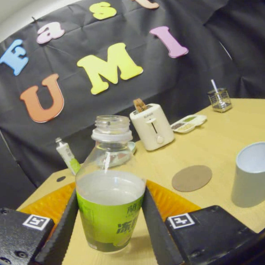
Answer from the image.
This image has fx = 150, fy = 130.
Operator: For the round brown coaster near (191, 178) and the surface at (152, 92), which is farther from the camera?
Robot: The surface at (152, 92) lies farther out.
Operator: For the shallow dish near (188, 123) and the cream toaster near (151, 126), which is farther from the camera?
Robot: The shallow dish lies farther out.
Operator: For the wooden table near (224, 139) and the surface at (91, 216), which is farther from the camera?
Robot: The wooden table near (224, 139) lies farther out.
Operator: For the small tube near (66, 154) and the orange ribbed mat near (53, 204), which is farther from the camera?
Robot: The small tube lies farther out.
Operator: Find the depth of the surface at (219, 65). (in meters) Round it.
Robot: Around 0.77 meters.
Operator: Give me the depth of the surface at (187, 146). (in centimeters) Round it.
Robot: Maybe 47 centimeters.
